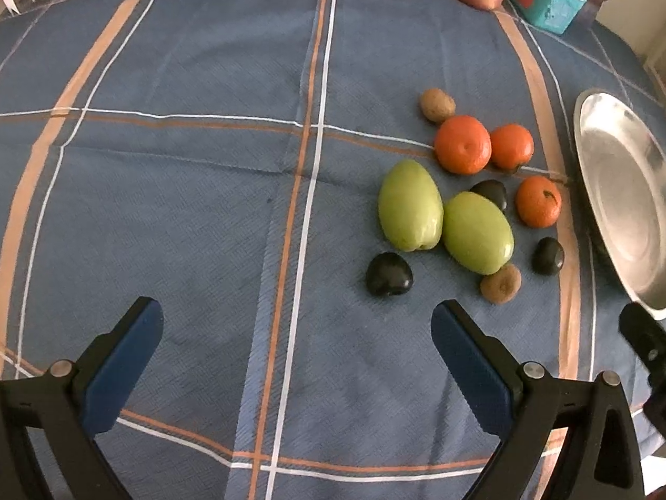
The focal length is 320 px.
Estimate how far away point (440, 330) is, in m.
0.10
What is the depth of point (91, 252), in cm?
18.5
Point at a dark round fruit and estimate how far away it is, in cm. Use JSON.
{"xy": [389, 272], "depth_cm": 16.6}
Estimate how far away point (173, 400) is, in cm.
15.1
